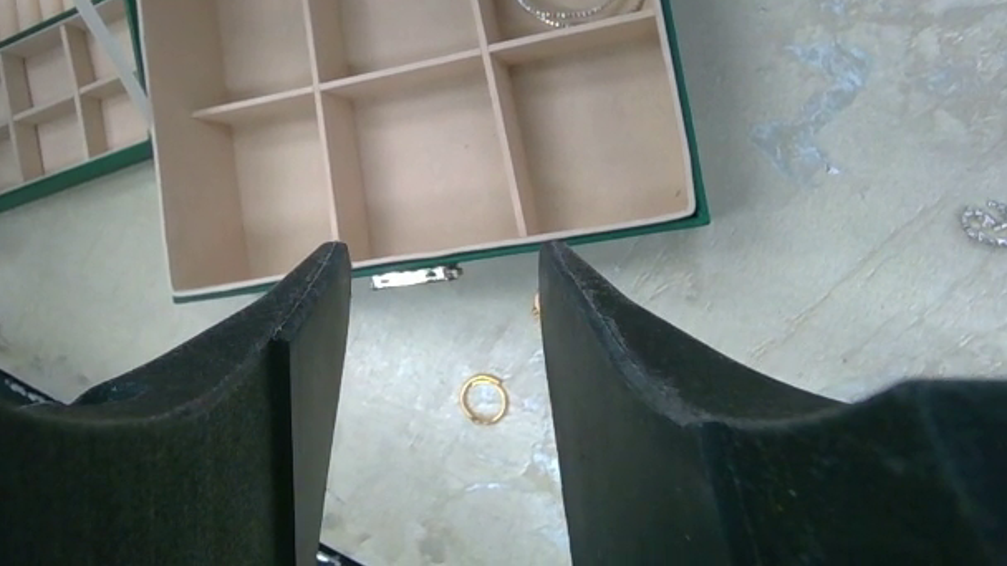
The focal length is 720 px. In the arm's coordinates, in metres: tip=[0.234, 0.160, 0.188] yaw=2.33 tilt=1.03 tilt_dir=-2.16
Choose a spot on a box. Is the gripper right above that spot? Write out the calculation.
Box: at (386, 119)
Going straight down, the gripper lands at: (584, 251)
Error right in the picture ≈ -0.092 m
Error up in the picture ≈ 0.063 m
Picture right, in the arm's axes = (cos(yaw), sin(yaw)) = (cos(2.33), sin(2.33)) = (-0.688, 0.725)
Picture up, in the arm's axes = (-sin(yaw), cos(yaw)) = (-0.725, -0.688)
Move = error right * picture right + error up * picture up = -0.092 * (-0.688, 0.725) + 0.063 * (-0.725, -0.688) = (0.018, -0.110) m
Target = tip + move = (0.234, 0.160) + (0.018, -0.110) = (0.252, 0.050) m
Distance to move = sqrt(0.018^2 + (-0.110)^2) = 0.111 m
Lined up (within 0.02 m)? 0.111 >= 0.02, so no
